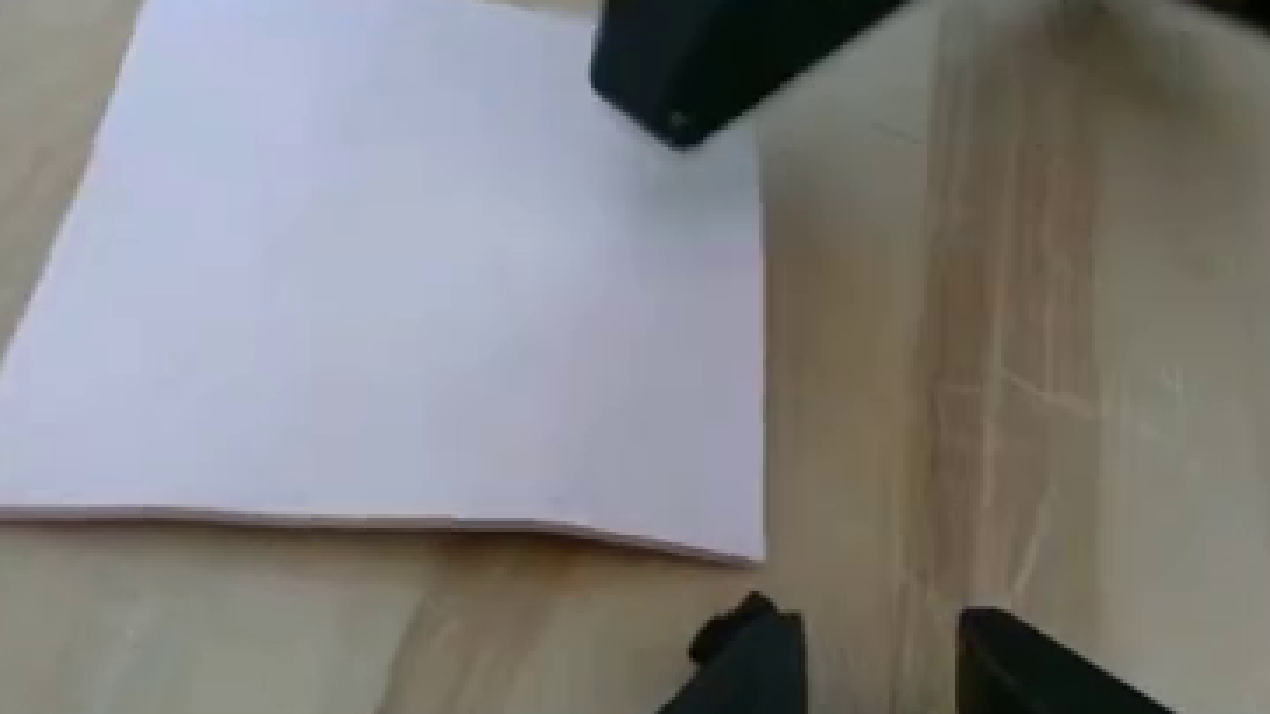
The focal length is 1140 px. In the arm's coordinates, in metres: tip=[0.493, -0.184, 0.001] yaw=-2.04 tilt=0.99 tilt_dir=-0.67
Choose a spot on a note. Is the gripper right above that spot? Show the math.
Note: pixel (397, 264)
Where the gripper would land: (867, 654)
Offset right in the picture ≈ -0.052 m
Offset up in the picture ≈ 0.039 m
Picture right, in the arm's axes = (cos(yaw), sin(yaw)) = (cos(-2.04), sin(-2.04)) = (-0.452, -0.892)
Picture up, in the arm's axes = (-sin(yaw), cos(yaw)) = (0.892, -0.452)
Move = offset right × picture right + offset up × picture up = -0.052 × (-0.452, -0.892) + 0.039 × (0.892, -0.452) = (0.058, 0.029) m
Target = tip + move = (0.493, -0.184) + (0.058, 0.029) = (0.551, -0.155) m
Distance to move = √(0.058² + 0.029²) = 0.065 m
Lined up (within 0.02 m)? 0.065 ≥ 0.02, so no
